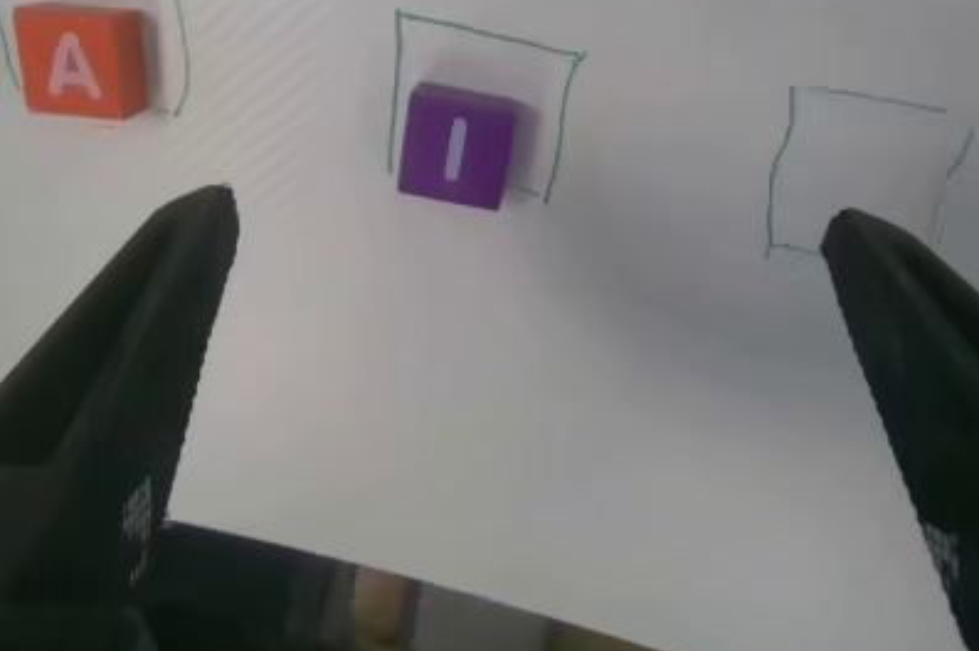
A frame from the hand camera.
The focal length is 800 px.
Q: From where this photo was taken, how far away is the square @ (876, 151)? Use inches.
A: approximately 8.8 inches
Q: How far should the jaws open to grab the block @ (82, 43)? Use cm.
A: approximately 3.3 centimeters
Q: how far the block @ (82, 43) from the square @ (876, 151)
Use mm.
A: approximately 224 millimeters
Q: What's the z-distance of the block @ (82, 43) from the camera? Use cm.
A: approximately 22.1 centimeters
